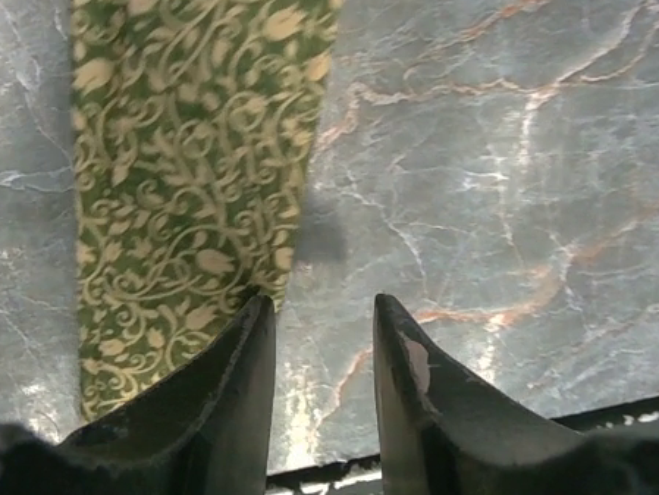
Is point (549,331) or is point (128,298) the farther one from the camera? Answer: point (549,331)
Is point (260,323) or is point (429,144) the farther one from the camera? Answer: point (429,144)
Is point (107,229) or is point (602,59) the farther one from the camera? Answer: point (602,59)
